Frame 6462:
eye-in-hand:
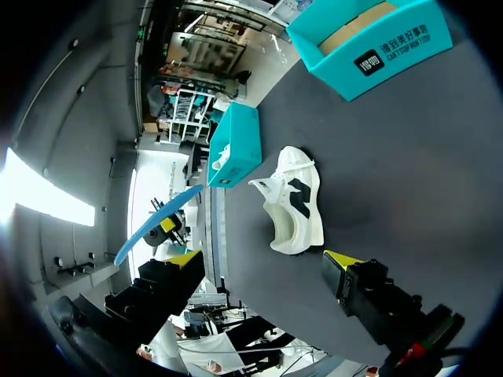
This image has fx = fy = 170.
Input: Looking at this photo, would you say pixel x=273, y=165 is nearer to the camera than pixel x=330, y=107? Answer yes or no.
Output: No.
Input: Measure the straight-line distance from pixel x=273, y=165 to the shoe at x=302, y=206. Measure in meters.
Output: Roughly 0.253 m.
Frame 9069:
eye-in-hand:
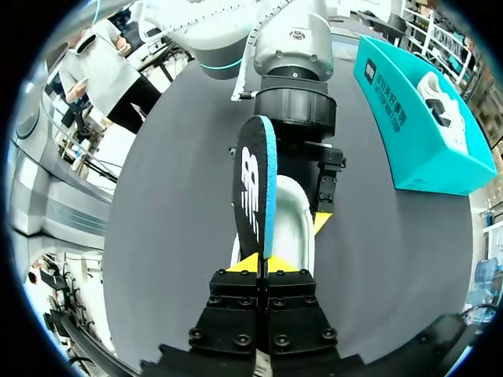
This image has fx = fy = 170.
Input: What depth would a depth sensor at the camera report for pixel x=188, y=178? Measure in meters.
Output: Roughly 0.289 m.
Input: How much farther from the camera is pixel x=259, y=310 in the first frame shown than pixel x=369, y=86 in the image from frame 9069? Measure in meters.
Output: 0.338 m.
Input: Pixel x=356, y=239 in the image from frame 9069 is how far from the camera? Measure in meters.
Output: Roughly 0.208 m.
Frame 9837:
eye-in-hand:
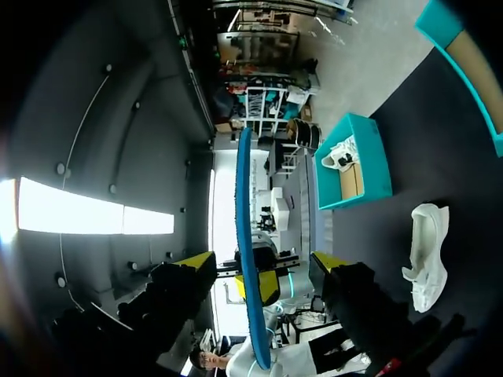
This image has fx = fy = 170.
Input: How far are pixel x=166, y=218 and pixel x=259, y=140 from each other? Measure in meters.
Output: Roughly 3.506 m.
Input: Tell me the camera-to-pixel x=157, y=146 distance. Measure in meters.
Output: Roughly 3.041 m.
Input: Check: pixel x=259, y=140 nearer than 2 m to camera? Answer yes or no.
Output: No.
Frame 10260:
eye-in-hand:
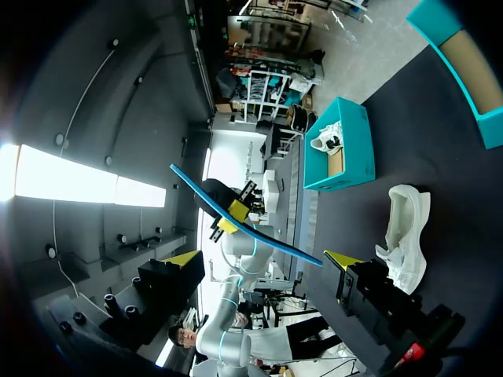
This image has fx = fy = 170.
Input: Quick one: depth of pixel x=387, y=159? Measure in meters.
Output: Roughly 0.408 m.
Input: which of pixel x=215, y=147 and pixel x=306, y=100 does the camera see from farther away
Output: Pixel x=215, y=147.
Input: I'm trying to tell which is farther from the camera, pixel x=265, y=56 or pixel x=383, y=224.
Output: Pixel x=265, y=56.
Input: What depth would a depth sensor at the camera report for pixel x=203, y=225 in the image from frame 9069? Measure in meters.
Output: Roughly 0.252 m.
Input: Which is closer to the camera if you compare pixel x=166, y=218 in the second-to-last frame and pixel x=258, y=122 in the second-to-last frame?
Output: Pixel x=166, y=218 in the second-to-last frame.
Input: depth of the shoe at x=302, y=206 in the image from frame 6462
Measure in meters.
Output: Roughly 0.373 m.
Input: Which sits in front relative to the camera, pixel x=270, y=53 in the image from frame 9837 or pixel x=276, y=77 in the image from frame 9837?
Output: Pixel x=276, y=77 in the image from frame 9837.
